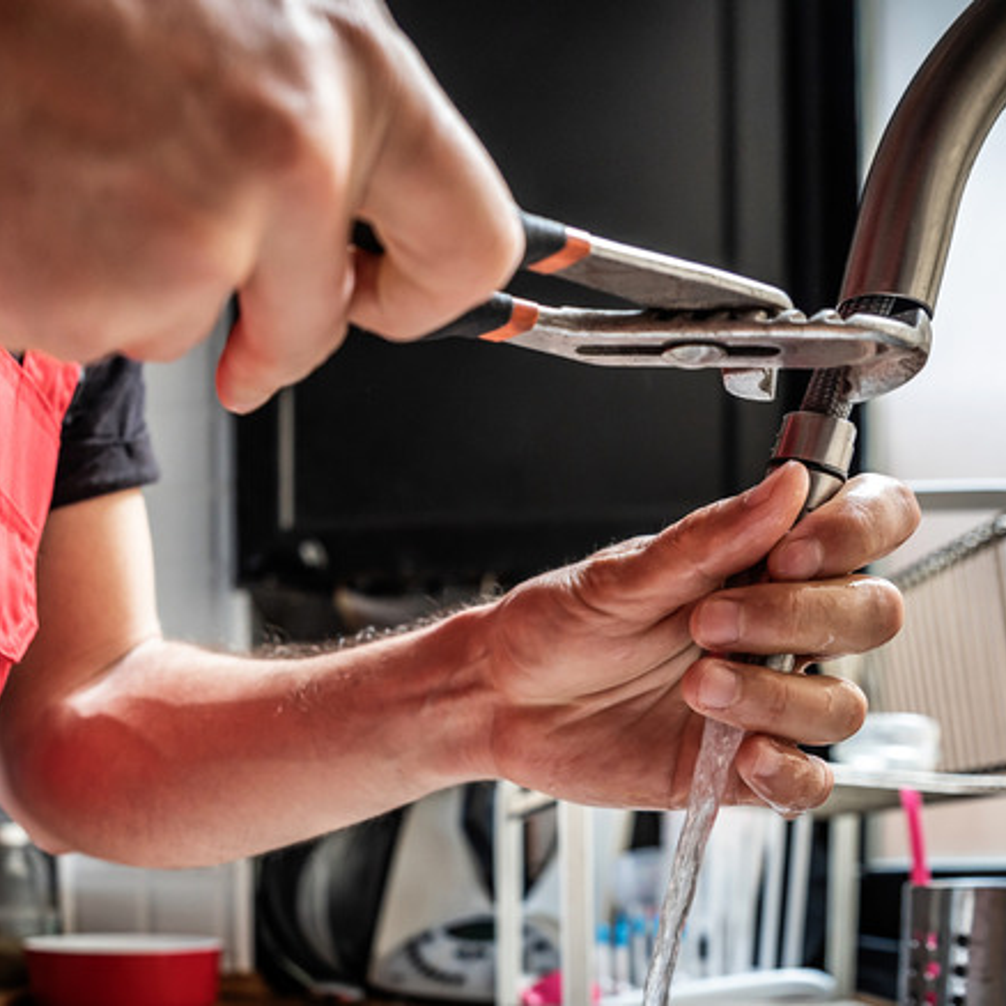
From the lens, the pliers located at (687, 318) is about 79 cm away.
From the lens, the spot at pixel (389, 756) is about 111 cm away.
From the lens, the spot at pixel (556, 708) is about 105 cm away.
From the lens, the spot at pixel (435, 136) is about 65 cm away.
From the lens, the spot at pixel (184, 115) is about 62 cm away.
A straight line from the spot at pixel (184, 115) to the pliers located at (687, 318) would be 23 cm long.
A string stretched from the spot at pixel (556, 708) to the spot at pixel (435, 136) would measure 44 cm.
